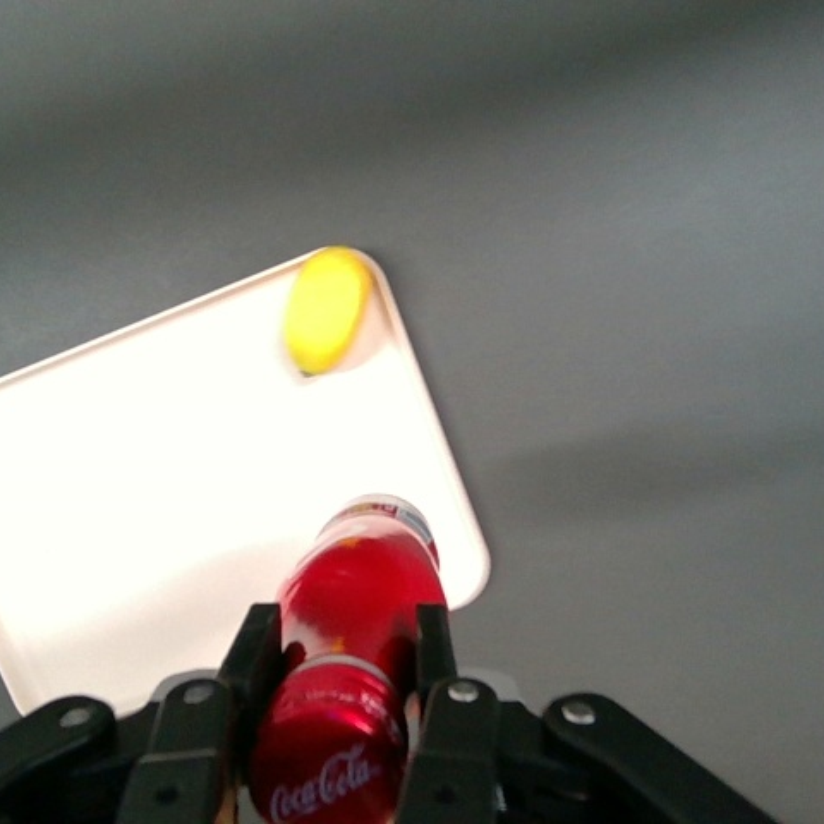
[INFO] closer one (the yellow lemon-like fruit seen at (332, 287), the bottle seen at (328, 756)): the bottle
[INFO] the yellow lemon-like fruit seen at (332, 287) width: 4.6 centimetres
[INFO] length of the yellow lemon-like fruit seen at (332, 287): 8.2 centimetres
